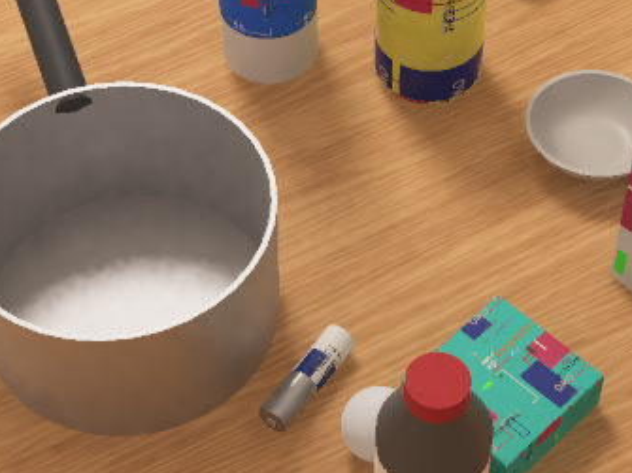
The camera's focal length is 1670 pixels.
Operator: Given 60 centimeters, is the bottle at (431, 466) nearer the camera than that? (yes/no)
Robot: No.
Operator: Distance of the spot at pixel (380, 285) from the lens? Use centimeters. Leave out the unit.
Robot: 94.3
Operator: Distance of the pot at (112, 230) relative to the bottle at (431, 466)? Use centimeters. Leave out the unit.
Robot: 29.0
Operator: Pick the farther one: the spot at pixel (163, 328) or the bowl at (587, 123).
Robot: bowl at (587, 123)
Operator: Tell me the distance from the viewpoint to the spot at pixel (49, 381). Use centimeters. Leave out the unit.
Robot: 85.3
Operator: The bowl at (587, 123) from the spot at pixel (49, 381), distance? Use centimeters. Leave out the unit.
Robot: 36.7
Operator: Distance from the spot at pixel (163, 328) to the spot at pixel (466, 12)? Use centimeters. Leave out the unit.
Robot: 28.2
